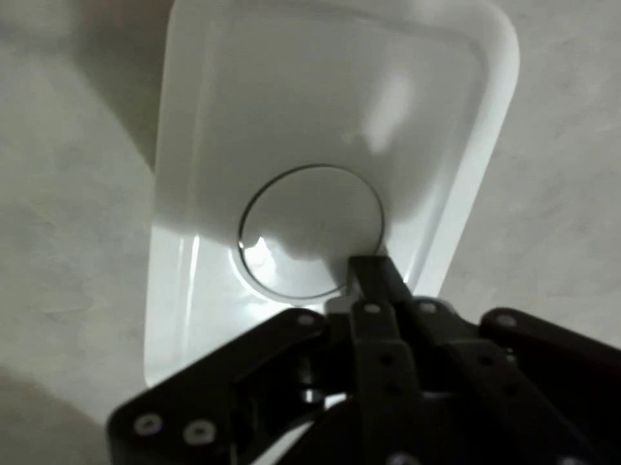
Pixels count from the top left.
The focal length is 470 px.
Operator: Relative to the camera, is point (21, 360) nearer than the button at pixel (305, 216)?
Robot: No.
Operator: At what distance from the camera does point (32, 362) appear, in millimetres?
Robot: It's 344mm away.
Operator: If I'm looking through this camera, how far away is point (54, 122), in millimetres?
Robot: Maybe 275mm.
